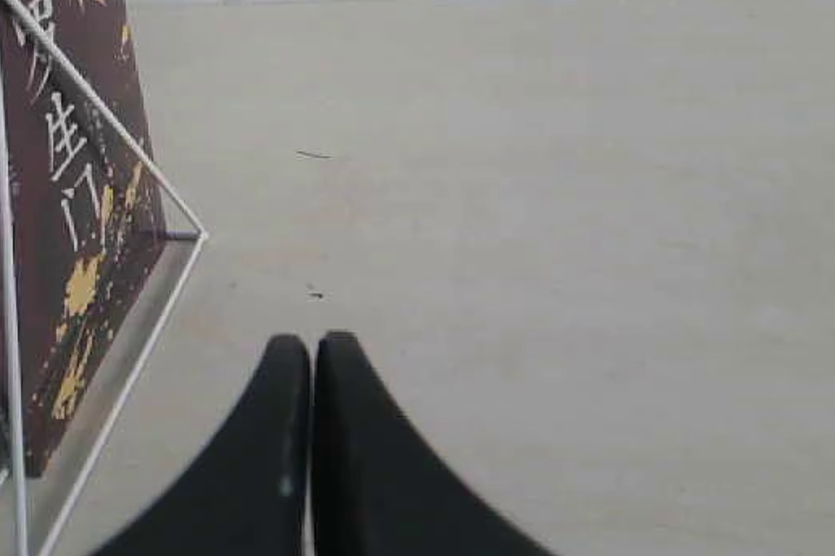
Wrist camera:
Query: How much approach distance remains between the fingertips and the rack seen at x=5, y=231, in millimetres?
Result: roughly 137 millimetres
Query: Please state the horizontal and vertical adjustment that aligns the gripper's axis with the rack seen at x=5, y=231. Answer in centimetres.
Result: 9.9 centimetres to the left; 3.5 centimetres down
